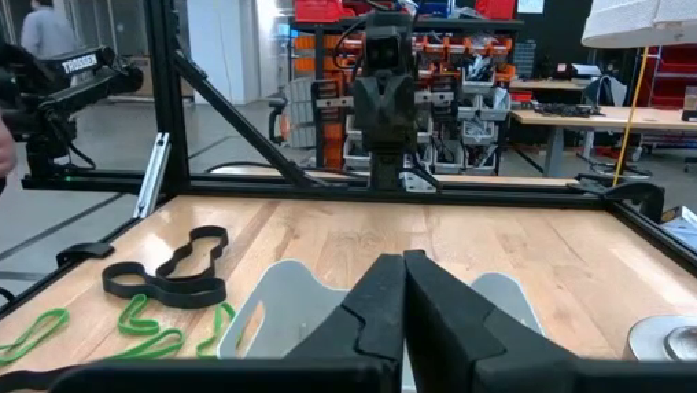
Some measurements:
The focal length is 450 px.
Operator: Please estimate how far the surface at [520, 153] lies from the bin at [284, 302].
Robot: 337.5 centimeters.
Operator: nearer the camera? the bin at [284, 302] or the surface at [314, 338]
Robot: The surface at [314, 338].
Operator: i need the depth for the surface at [286, 367]
Robot: 3.4 centimeters.
Operator: I want the one farther from the camera, the surface at [169, 14] or the surface at [520, 153].
Robot: The surface at [520, 153].
Operator: Please compute the straight-line distance between the surface at [314, 338] and the surface at [121, 326].
Robot: 40.1 centimeters.
